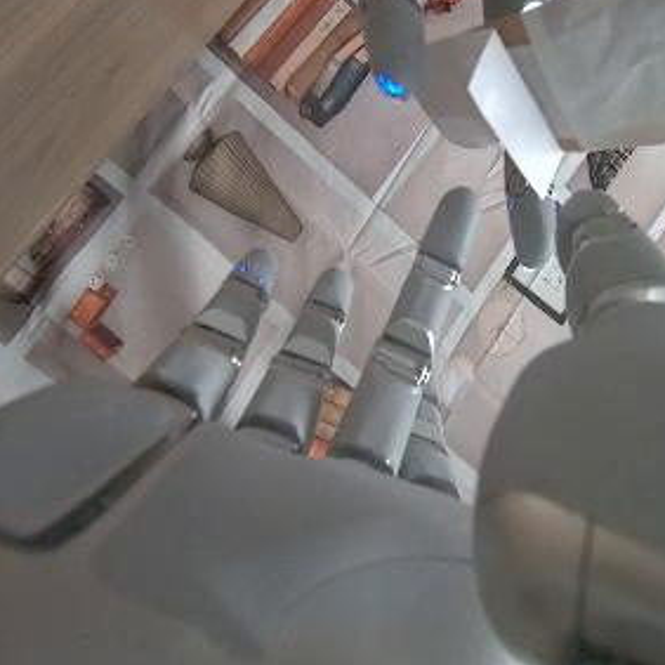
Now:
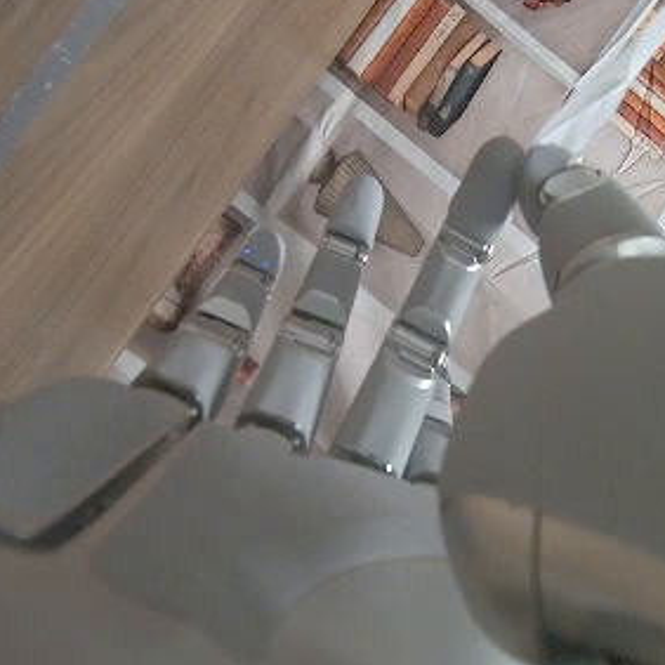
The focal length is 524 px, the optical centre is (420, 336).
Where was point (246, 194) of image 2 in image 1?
[114, 165]
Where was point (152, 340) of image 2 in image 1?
[0, 312]
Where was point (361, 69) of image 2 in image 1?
[244, 51]
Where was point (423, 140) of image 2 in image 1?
[305, 128]
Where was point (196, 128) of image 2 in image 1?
[52, 92]
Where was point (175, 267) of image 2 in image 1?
[29, 236]
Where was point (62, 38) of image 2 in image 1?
out of view
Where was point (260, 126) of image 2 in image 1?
[129, 96]
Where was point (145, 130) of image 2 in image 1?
out of view
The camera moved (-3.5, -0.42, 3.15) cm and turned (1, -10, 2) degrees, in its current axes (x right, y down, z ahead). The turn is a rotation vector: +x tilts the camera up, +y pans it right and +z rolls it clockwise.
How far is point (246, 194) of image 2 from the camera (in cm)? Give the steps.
Match in image 1: (114, 165)
Lens distortion: small, but non-square pixels can throw off triangulation
Depth ≈ 54.6 cm
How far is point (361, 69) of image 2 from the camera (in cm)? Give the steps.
Match in image 1: (244, 51)
Lens distortion: small, but non-square pixels can throw off triangulation
Depth ≈ 56.1 cm
